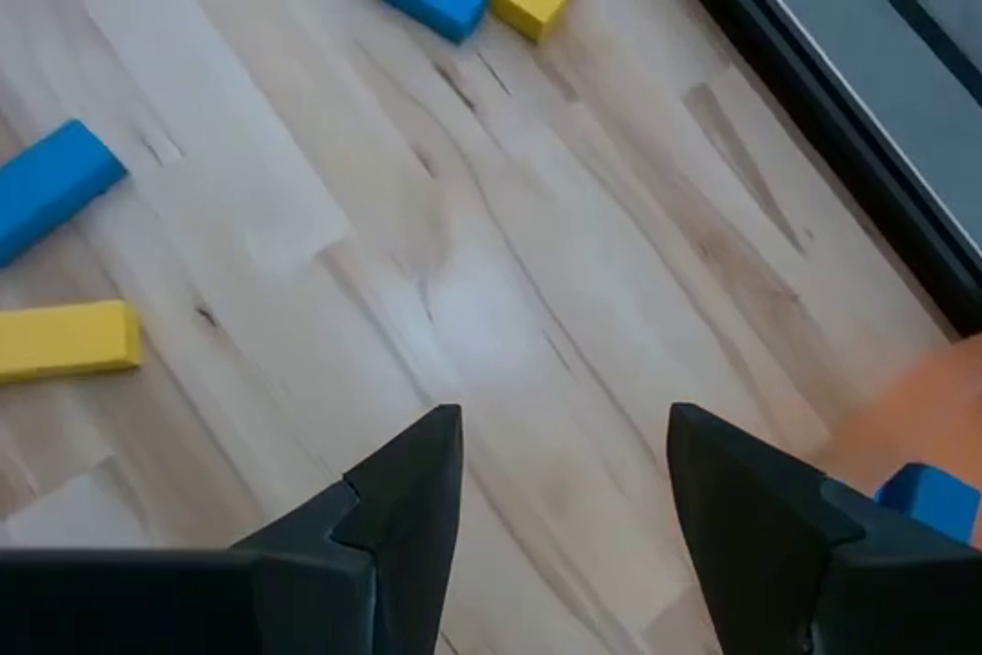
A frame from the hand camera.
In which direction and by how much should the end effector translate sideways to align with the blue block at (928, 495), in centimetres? right by 16.6 centimetres
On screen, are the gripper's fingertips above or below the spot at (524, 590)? above
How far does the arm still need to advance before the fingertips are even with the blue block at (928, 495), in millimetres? 109 millimetres
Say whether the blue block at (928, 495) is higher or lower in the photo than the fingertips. lower
